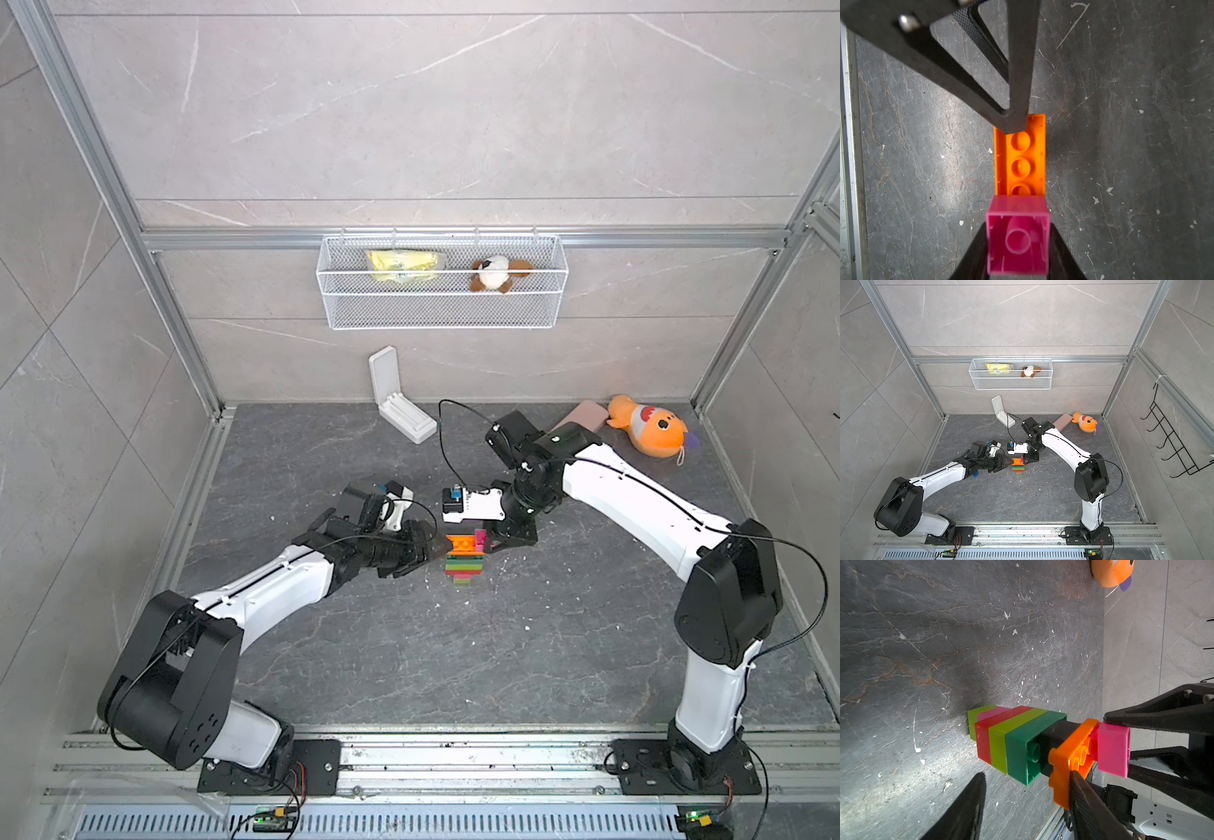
<question>Which object lies further away from the lens, the orange brick at pixel (x=1023, y=155) or the surface at (x=880, y=187)?</question>
<answer>the surface at (x=880, y=187)</answer>
<question>Need depth of the surface at (x=938, y=220) from the camera.</question>
<answer>23.5 cm</answer>
<question>Next, the distance between the surface at (x=1026, y=93) and the orange brick at pixel (x=1023, y=155).</question>
<answer>3.9 cm</answer>
<question>Quick check: how far is the surface at (x=908, y=254) from the surface at (x=1150, y=80)?</question>
<answer>43.0 cm</answer>
